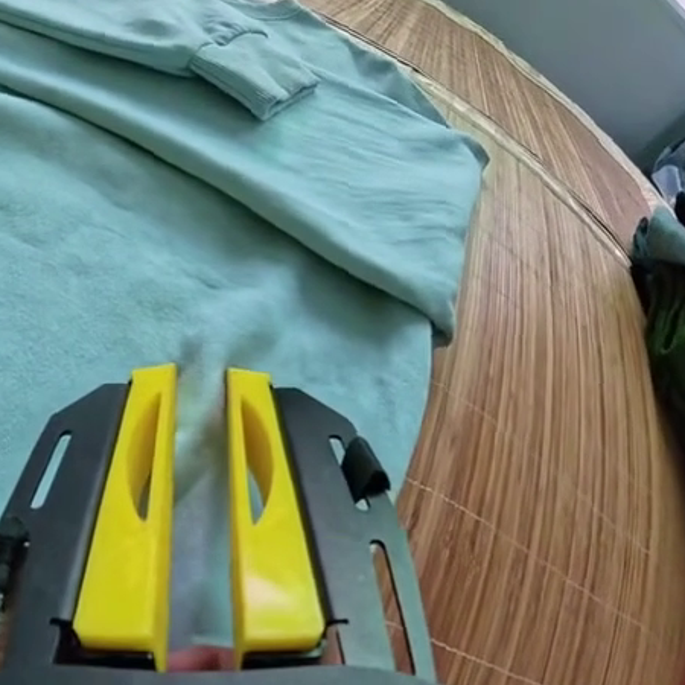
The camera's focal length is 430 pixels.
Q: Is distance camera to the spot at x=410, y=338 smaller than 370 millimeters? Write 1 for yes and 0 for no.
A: 1
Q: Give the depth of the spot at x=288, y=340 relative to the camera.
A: About 195 millimeters.
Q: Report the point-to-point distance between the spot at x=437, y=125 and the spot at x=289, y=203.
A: About 232 millimeters.
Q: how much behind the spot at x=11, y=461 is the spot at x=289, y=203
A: About 107 millimeters.
